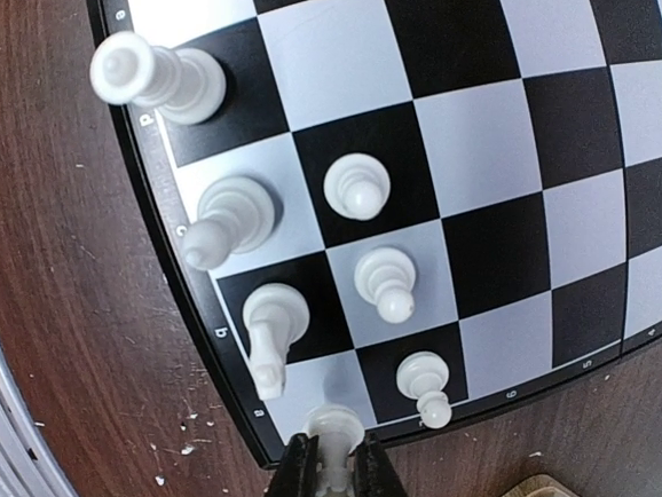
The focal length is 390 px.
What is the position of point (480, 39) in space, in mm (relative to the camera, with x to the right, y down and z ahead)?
(39, -54, 85)

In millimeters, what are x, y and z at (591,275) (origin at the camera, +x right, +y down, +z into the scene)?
(83, 9, 105)

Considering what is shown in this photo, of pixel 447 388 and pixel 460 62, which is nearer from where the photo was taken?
pixel 460 62

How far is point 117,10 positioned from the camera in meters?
0.081

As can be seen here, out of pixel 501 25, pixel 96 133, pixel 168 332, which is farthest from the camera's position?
pixel 168 332

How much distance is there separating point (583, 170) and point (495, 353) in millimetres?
62

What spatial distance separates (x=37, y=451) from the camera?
0.149 meters

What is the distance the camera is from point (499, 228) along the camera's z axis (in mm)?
100

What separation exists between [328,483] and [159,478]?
117 millimetres

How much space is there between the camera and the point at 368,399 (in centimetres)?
11.6

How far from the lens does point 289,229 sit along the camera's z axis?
3.93 inches

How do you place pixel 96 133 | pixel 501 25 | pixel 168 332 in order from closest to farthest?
pixel 501 25 → pixel 96 133 → pixel 168 332

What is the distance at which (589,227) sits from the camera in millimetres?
100

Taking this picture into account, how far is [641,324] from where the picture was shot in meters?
0.111

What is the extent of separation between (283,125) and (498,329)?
8.5cm

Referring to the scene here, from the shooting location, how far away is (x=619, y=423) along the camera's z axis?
5.79 inches

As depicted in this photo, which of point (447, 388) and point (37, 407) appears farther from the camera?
point (37, 407)

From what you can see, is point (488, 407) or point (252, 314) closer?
point (252, 314)

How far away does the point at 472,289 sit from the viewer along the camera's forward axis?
0.105 m

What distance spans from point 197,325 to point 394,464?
103 mm

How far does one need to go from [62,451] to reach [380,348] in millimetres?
176

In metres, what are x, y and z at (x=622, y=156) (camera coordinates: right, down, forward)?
(0.089, -0.028, 0.094)

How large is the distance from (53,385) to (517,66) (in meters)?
0.211
